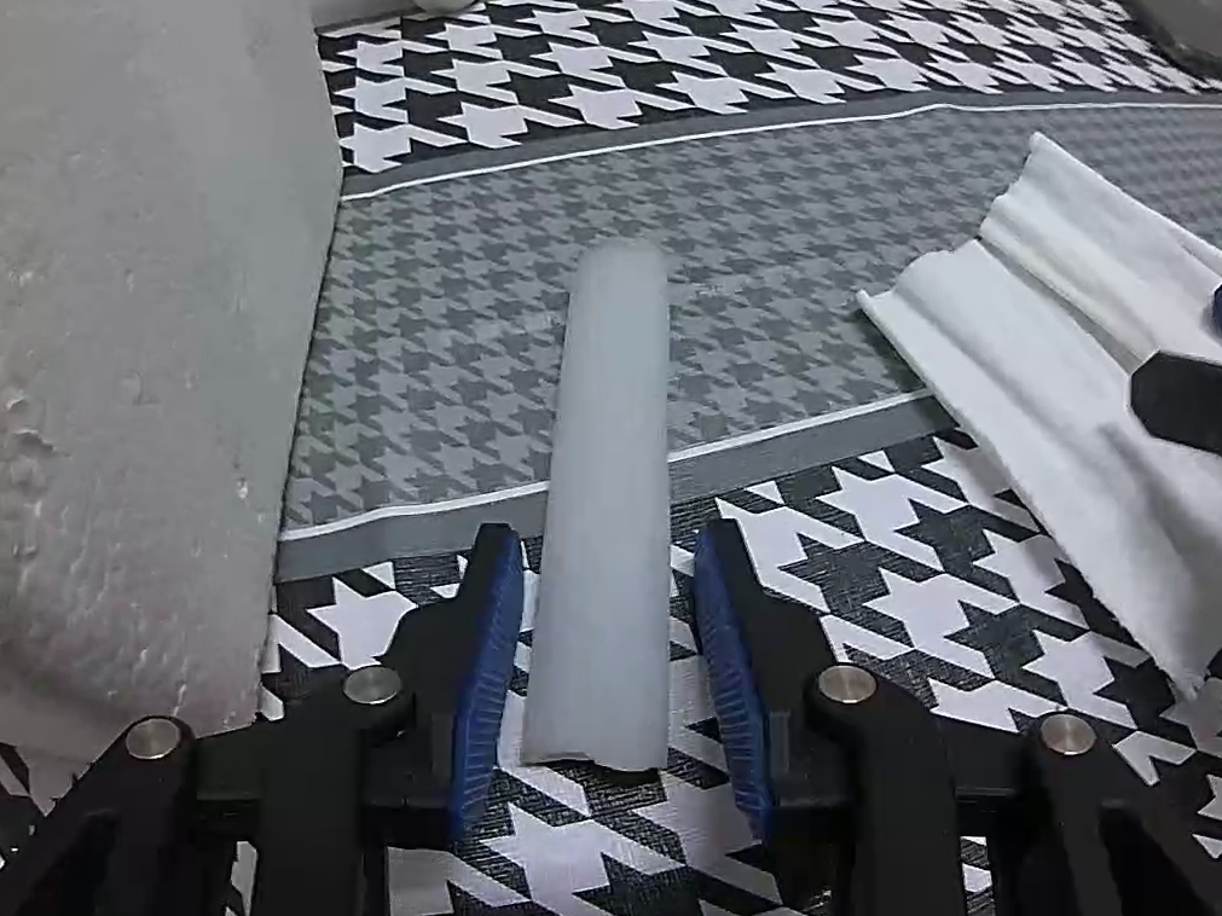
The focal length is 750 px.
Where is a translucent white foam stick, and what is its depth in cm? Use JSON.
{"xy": [596, 696], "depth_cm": 11.0}
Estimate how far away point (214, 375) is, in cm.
11.1
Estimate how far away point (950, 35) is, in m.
0.27
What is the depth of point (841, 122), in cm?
22.2
